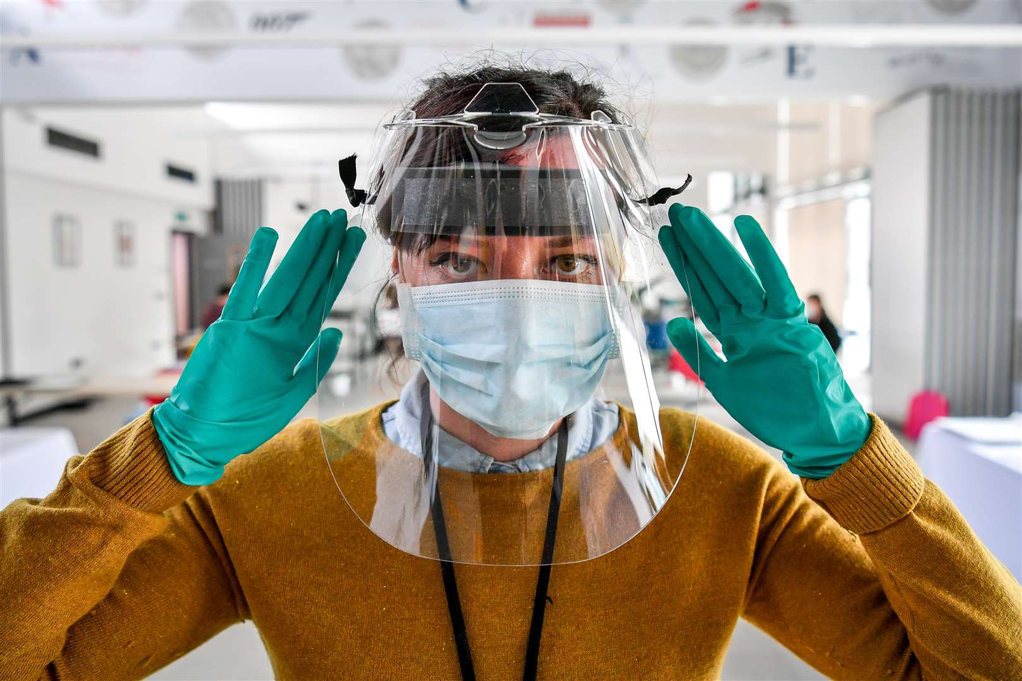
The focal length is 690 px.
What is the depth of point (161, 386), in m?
4.074
